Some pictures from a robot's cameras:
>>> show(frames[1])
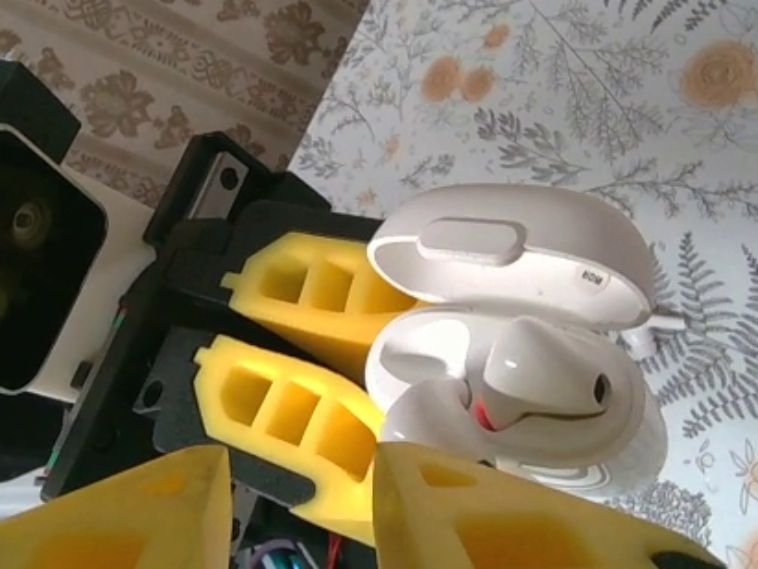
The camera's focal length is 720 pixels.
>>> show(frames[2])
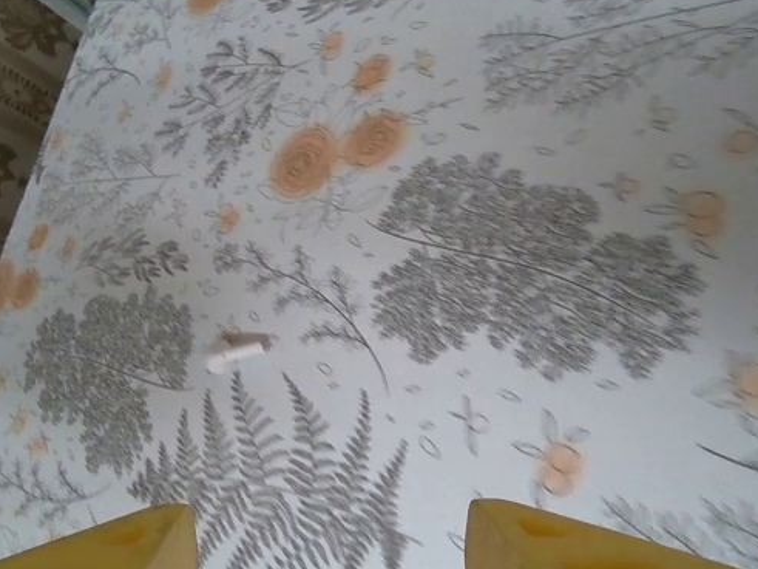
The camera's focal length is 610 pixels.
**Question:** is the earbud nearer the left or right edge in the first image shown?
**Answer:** Right

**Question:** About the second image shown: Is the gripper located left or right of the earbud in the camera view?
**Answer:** Right

